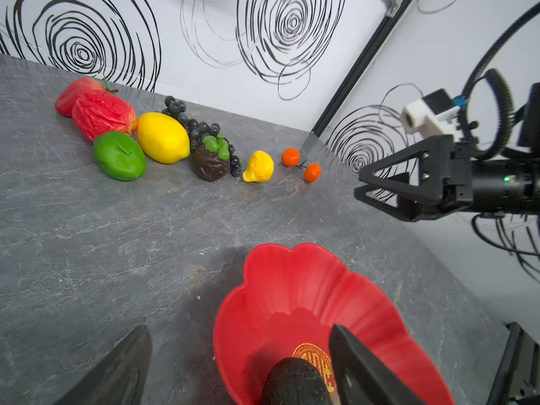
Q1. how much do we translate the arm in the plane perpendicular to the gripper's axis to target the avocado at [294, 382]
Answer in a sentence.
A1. To point right at the avocado at [294, 382], I need to shift 42 mm right and 101 mm down.

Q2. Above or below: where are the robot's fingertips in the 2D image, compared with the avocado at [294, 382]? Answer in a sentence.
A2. The robot's fingertips appear above the avocado at [294, 382] in the 2D image.

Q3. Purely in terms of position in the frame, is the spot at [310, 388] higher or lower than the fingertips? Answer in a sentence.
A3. In the frame, the spot at [310, 388] appears lower than the fingertips.

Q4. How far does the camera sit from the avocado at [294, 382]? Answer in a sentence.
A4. The avocado at [294, 382] appears at a camera distance of 172 mm.

